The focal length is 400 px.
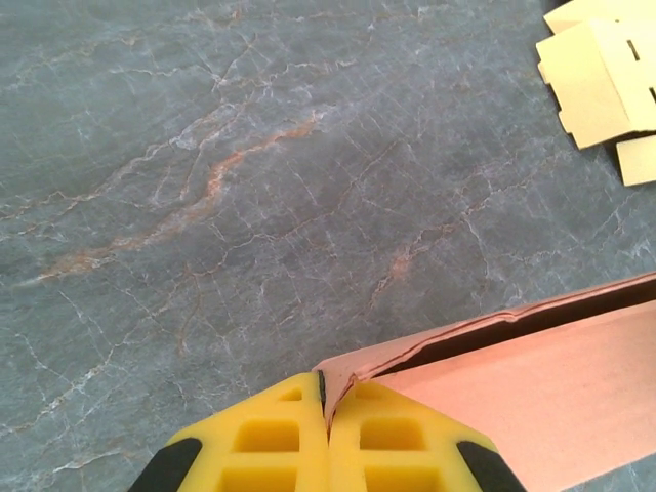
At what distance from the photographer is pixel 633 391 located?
0.119 meters

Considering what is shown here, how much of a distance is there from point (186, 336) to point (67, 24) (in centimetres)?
18.3

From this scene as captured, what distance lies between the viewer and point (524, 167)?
291 mm

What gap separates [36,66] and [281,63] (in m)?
0.133

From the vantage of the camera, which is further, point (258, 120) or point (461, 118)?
point (461, 118)

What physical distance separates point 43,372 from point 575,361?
200 millimetres

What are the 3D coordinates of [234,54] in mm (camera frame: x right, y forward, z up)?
(-54, 245, 118)

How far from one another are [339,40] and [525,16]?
19.0cm

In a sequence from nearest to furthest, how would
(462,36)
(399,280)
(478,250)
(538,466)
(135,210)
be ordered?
1. (538,466)
2. (135,210)
3. (399,280)
4. (478,250)
5. (462,36)

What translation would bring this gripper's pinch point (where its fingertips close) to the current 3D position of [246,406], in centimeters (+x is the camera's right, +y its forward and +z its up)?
(-1.5, -1.9, 0.5)

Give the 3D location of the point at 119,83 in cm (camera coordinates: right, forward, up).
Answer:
(-11.1, 21.7, 8.9)

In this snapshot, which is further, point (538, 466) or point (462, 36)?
point (462, 36)

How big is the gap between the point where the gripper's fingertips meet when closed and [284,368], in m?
0.109

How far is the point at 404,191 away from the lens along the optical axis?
0.252 m

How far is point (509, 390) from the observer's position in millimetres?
114

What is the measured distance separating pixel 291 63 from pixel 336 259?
0.431ft

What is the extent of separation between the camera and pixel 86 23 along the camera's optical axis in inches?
8.74

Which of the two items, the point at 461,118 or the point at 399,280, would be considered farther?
the point at 461,118

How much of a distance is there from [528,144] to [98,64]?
289 mm

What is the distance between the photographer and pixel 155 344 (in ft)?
0.603

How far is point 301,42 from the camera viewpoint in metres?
0.264

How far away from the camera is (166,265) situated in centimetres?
19.6

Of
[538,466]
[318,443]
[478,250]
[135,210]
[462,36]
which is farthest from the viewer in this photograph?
[462,36]

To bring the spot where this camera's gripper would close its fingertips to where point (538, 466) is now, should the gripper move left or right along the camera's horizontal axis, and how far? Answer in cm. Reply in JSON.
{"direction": "right", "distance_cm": 5.8}

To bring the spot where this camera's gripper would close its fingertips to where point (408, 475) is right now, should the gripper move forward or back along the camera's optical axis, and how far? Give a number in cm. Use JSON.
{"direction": "back", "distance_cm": 3.6}

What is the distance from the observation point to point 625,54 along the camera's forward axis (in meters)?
0.323

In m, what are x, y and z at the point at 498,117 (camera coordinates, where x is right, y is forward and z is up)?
(0.131, 0.299, 0.097)
